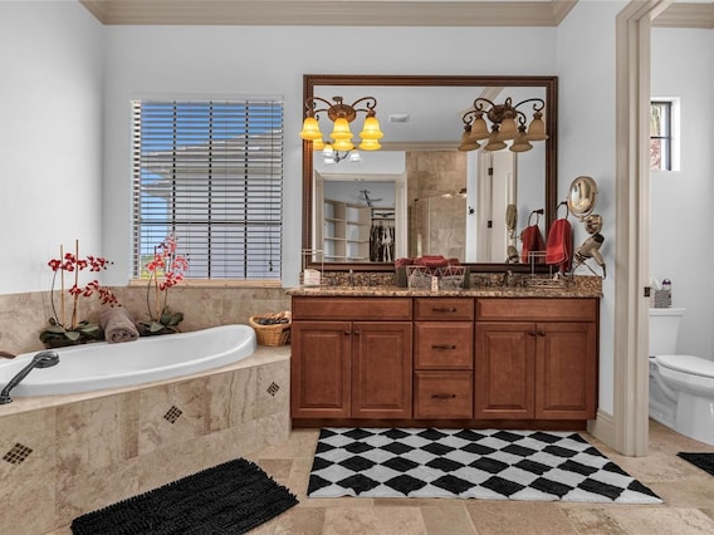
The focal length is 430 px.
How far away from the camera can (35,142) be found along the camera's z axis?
8.15 feet

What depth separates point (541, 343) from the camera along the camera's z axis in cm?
265

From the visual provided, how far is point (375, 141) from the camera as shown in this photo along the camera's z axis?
297cm

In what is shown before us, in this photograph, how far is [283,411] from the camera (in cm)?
252

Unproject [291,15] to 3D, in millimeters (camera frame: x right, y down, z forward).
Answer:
(-471, -1797, 3097)

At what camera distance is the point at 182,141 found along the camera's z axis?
317cm

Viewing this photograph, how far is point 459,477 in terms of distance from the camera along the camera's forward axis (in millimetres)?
2120

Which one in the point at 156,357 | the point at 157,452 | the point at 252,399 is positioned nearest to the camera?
the point at 157,452

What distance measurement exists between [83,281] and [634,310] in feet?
11.1

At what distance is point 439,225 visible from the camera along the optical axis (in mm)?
3105

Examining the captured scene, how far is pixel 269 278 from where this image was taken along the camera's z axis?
3.17 meters

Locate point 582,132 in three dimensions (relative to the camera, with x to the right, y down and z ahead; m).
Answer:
(1.46, -0.87, 2.82)

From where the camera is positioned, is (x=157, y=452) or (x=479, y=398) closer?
(x=157, y=452)

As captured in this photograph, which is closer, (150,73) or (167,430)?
(167,430)

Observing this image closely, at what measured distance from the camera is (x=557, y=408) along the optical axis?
105 inches

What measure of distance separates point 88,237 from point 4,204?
681 millimetres

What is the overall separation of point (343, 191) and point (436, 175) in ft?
2.21

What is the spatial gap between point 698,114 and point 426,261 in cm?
235

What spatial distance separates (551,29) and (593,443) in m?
2.82

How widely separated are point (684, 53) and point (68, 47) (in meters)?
4.29

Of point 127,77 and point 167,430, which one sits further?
point 127,77

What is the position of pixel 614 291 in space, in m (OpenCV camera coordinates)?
(1.47, 0.14, 2.49)

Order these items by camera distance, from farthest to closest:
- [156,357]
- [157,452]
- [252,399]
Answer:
[156,357], [252,399], [157,452]
